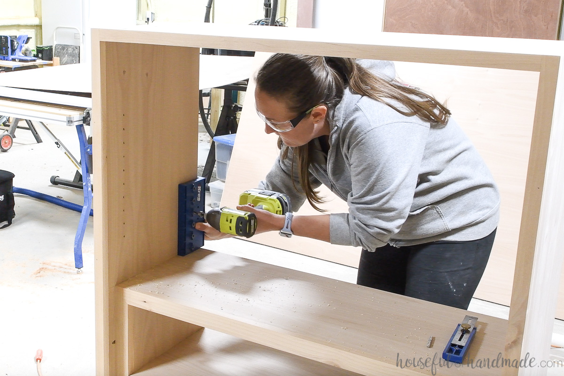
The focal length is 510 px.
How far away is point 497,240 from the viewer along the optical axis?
2.32 m

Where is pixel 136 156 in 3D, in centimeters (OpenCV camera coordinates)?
(-29, -6, 101)

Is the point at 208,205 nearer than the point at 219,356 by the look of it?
No

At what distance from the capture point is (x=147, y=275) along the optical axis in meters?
1.08

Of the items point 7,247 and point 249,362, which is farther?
point 7,247

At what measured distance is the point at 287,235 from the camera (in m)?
1.28

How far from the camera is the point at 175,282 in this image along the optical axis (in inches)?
41.5

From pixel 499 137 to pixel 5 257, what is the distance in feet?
8.05

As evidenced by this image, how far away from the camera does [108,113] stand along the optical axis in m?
0.92

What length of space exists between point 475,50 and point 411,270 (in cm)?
79

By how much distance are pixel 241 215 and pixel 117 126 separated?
35 cm

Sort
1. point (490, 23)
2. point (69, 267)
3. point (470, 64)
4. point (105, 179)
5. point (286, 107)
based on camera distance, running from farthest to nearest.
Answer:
1. point (490, 23)
2. point (69, 267)
3. point (286, 107)
4. point (105, 179)
5. point (470, 64)

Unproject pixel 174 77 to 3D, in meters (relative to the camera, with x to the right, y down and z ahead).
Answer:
(-0.23, -0.24, 1.09)

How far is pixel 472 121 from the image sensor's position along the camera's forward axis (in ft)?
8.00

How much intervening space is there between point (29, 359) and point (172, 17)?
483 centimetres

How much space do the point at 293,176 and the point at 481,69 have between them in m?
1.50

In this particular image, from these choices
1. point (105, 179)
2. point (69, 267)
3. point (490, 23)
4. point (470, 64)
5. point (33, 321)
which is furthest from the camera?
point (490, 23)

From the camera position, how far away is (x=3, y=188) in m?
2.83

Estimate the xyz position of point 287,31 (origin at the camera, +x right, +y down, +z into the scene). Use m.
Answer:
(0.01, -0.29, 0.93)

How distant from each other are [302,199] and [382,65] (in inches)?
16.7

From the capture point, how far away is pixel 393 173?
1.04 meters

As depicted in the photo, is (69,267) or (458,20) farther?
(458,20)

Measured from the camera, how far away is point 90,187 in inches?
97.1
